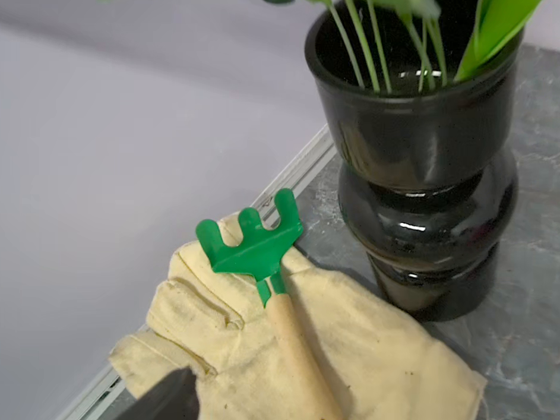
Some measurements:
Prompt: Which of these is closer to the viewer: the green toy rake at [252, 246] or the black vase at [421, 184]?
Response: It's the black vase.

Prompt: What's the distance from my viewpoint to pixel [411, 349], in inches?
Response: About 9.9 inches from the camera.

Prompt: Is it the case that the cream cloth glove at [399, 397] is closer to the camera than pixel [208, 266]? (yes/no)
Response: Yes.

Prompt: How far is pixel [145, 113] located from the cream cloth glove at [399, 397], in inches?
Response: Roughly 10.5 inches in a straight line.

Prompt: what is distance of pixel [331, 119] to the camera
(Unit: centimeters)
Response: Somewhere near 16.9 centimeters.

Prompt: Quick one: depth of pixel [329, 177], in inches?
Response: It's about 14.7 inches away.

